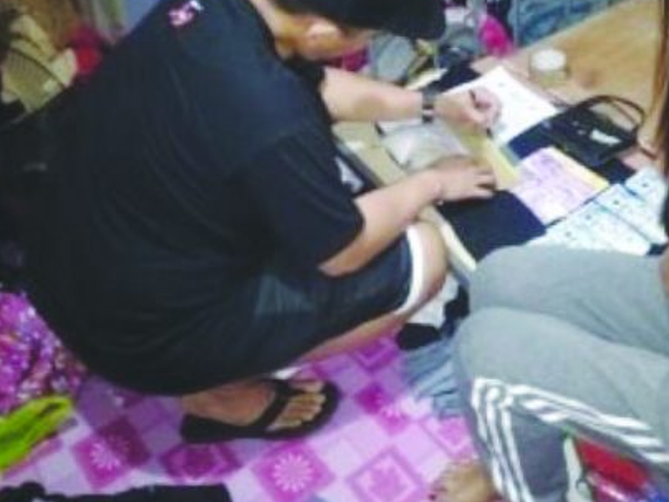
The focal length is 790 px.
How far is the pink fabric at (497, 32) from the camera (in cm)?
212.5
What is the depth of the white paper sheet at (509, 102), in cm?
164.6
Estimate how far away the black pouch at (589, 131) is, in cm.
155.7
